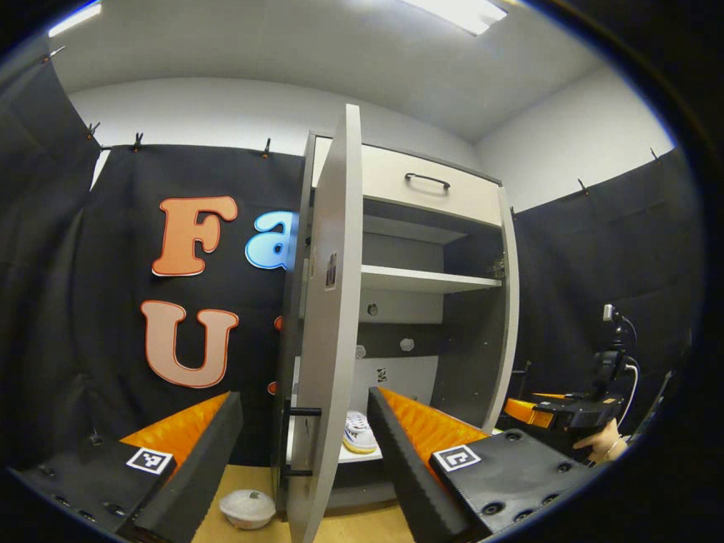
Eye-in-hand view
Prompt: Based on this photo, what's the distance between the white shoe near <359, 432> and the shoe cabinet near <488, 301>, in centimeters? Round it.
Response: 48 centimeters

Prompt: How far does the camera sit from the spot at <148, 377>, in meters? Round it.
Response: 0.59 meters

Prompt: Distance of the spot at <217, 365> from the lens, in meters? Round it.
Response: 0.68 meters

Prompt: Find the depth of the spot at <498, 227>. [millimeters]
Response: 624 millimeters

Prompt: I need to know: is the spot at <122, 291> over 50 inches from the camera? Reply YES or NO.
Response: NO

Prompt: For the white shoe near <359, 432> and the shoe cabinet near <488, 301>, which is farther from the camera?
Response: The shoe cabinet

